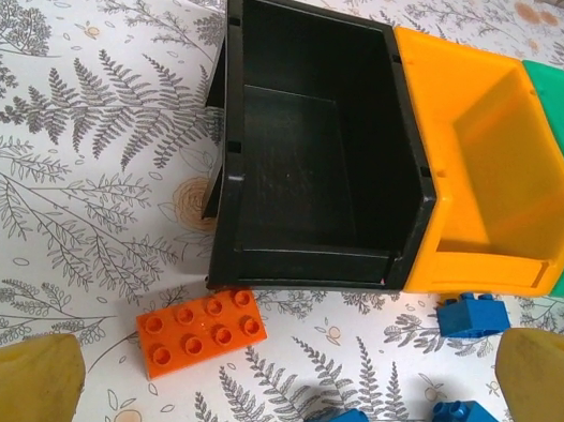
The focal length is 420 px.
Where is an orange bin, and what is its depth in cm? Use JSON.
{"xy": [509, 217], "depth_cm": 32.0}
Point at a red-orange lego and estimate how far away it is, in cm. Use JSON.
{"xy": [181, 335], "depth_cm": 21.4}
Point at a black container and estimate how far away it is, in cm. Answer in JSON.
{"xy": [322, 191], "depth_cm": 30.6}
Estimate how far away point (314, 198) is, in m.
0.301
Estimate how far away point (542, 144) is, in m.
0.301
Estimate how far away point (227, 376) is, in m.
0.230
